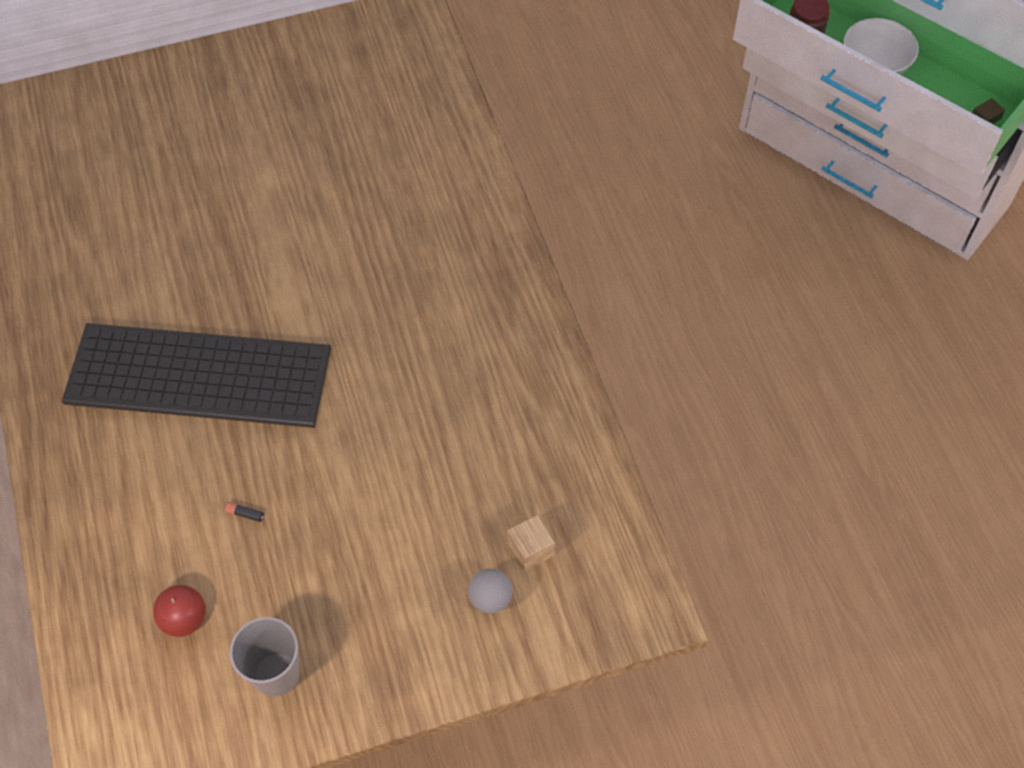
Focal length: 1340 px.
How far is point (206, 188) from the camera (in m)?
2.067
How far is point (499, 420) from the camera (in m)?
1.860
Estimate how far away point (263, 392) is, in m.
1.866
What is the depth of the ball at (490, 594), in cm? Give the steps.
True size ≈ 5.5 cm
Opposite edges: (490, 568), (490, 612)
Size in pixels = 612 - 568 = 44 px
Depth = focal length × true size / size in pixels = 1340 × 5.5 / 44 = 167.5 cm
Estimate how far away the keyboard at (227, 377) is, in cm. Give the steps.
True size ≈ 35.8 cm
Opposite edges: (73, 363), (323, 386)
Size in pixels = √((323 - 73)² + (386 - 363)²) = 251 px
Depth = focal length × true size / size in pixels = 1340 × 35.8 / 251 = 191.1 cm
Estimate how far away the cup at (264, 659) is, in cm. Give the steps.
True size ≈ 9.0 cm
Opposite edges: (264, 617), (264, 693)
Size in pixels = 693 - 617 = 76 px
Depth = focal length × true size / size in pixels = 1340 × 9.0 / 76 = 158.7 cm
